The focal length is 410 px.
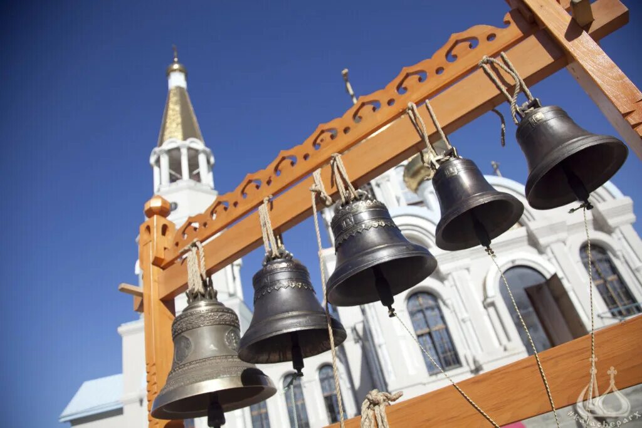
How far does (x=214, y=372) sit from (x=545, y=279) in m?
11.7

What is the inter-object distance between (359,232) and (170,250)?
2192 mm

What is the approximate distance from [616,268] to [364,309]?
7.34 metres

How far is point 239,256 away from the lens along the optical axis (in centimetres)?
321

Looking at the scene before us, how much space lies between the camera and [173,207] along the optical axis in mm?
17859

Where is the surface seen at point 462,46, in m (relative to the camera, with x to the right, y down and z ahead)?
(0.94, -1.11, 2.71)

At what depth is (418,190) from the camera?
17.8 metres

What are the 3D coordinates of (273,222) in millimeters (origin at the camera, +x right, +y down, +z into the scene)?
(-345, 59, 2947)

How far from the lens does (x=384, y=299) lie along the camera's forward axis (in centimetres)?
193

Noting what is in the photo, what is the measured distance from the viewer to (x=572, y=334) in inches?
415

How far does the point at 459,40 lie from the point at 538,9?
1.59ft

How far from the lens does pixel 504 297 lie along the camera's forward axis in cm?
1144

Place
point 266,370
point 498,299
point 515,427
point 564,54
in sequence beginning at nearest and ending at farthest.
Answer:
point 515,427
point 564,54
point 498,299
point 266,370

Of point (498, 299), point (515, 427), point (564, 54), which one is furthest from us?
point (498, 299)

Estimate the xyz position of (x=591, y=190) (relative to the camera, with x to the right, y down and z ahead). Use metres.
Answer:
(1.52, -0.13, 2.30)

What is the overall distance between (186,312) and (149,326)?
2.81 feet

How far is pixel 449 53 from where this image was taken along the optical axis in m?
2.76

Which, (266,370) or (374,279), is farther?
(266,370)

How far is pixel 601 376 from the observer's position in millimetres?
1624

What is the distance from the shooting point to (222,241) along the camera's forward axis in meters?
3.25

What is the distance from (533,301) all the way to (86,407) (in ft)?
52.8

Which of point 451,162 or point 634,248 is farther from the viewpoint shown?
point 634,248

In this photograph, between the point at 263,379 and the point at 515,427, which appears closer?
the point at 515,427
